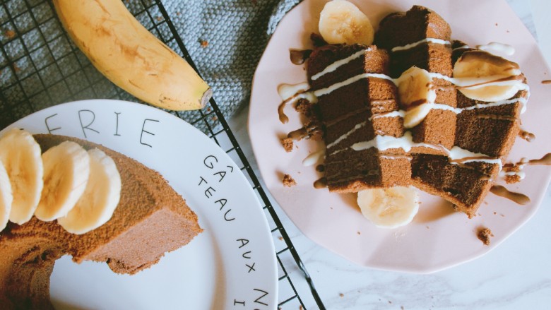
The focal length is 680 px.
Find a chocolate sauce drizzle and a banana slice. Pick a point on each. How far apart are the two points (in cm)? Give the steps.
Chocolate sauce drizzle: pixel (510, 195), depth ≈ 41.2 cm
Banana slice: pixel (95, 196), depth ≈ 32.3 cm
Offset across the image ≈ 22.7 cm
Depth offset = 41.2 − 32.3 = 8.9 cm
Straight-line distance = √(offset across the image² + depth offset²) = √(22.7² + 8.9²) = 24.4 cm
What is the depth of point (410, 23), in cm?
39.7
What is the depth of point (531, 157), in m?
0.41
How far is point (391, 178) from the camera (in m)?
0.39
